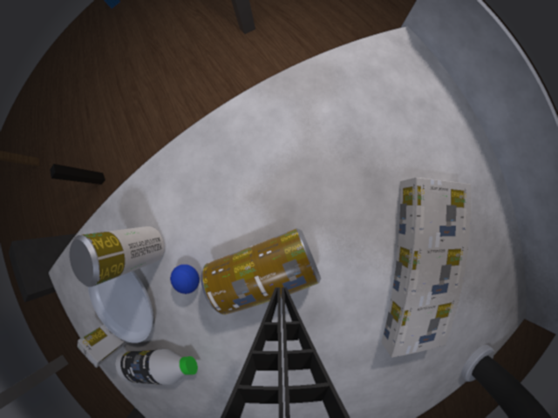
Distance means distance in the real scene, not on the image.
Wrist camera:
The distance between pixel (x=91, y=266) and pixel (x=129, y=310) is 7.6 in.
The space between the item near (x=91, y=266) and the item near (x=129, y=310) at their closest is 0.9 in.
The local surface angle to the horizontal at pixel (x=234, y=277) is 23°.
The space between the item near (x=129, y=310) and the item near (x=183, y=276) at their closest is 2.3 in.
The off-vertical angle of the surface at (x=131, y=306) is 90°.
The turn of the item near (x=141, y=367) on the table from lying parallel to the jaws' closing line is 19°.
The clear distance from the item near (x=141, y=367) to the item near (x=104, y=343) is 0.3 in.
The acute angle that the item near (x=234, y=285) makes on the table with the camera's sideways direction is 22°.
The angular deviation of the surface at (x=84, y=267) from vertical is 90°.
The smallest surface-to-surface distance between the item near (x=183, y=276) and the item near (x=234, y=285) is 0.8 in.
